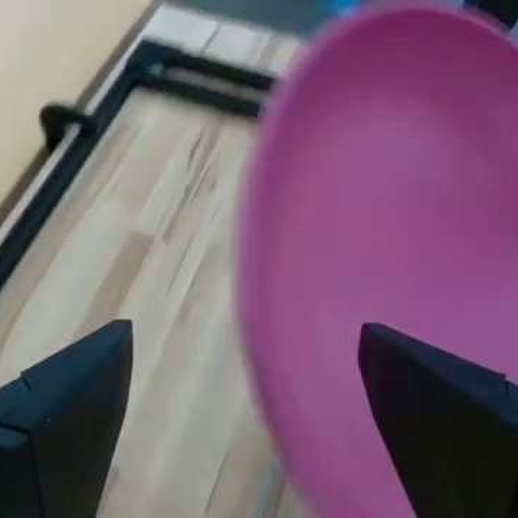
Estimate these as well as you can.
How much approach distance remains between the fingertips and the magenta pink plate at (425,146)? Answer in cm. Use a full sentence.
For the fingertips to be even with the magenta pink plate, the arm must advance 8.6cm.
Is the magenta pink plate on the left or right of the gripper as seen in the photo? Tell me briefly.
The magenta pink plate lies to the gripper's right.
